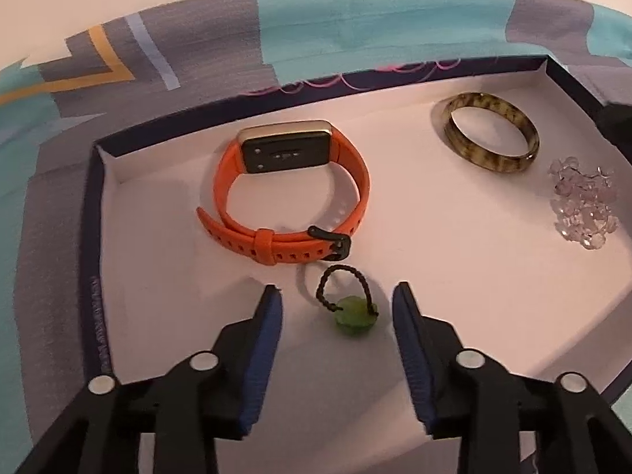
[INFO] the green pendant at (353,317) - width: 13 millimetres
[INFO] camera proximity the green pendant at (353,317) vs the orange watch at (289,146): the green pendant
